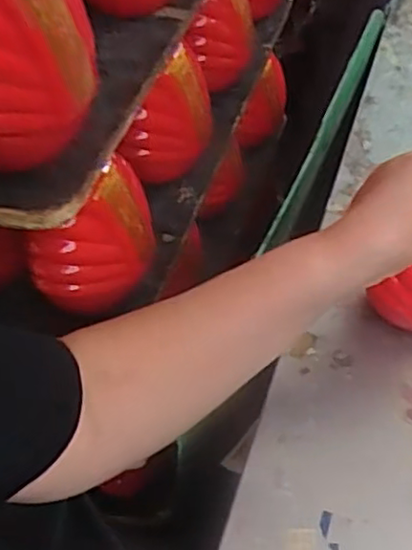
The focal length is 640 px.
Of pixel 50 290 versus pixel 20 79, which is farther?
pixel 50 290

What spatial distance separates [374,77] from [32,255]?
50.5 centimetres

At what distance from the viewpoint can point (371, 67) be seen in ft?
2.663

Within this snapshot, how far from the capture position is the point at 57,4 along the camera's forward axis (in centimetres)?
37.6

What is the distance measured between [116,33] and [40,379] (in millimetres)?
273

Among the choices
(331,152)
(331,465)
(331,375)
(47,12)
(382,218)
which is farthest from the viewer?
(331,152)

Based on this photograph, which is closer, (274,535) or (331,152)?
(274,535)

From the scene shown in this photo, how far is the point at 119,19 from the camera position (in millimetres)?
517

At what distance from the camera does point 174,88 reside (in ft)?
1.966

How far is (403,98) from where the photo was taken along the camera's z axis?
78.1cm

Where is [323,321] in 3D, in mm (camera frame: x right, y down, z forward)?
(105, 42, 564)

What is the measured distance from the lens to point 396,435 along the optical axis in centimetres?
50.3

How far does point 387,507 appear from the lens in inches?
18.27

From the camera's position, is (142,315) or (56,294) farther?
(56,294)

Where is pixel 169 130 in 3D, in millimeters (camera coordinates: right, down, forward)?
(-32, -132, 611)

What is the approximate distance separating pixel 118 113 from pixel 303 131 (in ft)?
1.678

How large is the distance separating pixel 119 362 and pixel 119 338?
1.9 centimetres

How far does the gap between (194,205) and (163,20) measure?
0.184 metres

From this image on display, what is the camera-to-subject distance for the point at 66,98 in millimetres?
403

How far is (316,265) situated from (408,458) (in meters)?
0.188

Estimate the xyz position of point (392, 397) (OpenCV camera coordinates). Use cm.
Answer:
(15.7, 10.4, 52.5)

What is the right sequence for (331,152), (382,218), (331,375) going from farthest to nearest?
(331,152), (331,375), (382,218)

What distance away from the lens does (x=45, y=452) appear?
1.230 ft
